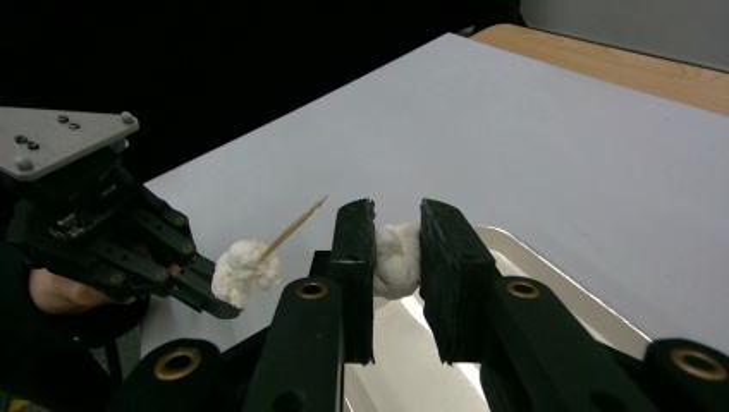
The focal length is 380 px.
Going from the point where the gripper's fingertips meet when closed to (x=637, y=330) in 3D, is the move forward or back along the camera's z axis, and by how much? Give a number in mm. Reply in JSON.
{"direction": "forward", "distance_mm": 85}

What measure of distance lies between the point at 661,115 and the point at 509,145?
127 mm

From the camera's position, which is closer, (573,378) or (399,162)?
(573,378)

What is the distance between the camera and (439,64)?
0.510 meters

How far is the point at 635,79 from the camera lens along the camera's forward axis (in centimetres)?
39.5

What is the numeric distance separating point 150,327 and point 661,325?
1.187ft

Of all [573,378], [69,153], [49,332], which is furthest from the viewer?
[49,332]

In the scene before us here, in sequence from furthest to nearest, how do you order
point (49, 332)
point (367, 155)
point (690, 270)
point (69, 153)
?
point (367, 155) → point (49, 332) → point (690, 270) → point (69, 153)

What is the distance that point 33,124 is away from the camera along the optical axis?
176 mm

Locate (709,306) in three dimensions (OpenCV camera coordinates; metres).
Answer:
(0.194, 0.057, 0.209)

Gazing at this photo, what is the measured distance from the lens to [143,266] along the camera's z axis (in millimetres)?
216

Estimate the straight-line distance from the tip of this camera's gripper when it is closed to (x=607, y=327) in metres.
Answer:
0.174

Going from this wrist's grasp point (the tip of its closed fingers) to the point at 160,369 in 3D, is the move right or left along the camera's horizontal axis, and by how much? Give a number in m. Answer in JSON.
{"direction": "left", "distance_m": 0.037}

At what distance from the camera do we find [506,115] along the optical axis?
1.262ft

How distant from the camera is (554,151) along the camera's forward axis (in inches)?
12.97

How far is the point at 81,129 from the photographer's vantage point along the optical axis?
0.183 metres

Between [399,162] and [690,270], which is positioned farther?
[399,162]

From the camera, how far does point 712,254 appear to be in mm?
228

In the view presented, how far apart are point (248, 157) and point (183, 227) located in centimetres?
23.7

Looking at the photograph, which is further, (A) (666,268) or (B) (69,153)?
(A) (666,268)

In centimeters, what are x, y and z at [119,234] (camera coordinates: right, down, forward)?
(-14.9, 1.8, 22.6)

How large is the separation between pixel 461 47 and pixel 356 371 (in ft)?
1.524

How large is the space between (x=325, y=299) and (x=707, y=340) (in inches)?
9.34

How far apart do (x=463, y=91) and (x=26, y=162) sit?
40.2cm

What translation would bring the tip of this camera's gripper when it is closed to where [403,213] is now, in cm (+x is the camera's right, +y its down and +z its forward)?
(2.5, 0.1, 21.3)

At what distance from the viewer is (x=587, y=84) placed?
0.385m

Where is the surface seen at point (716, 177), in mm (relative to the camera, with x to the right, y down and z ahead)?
(252, -20, 266)
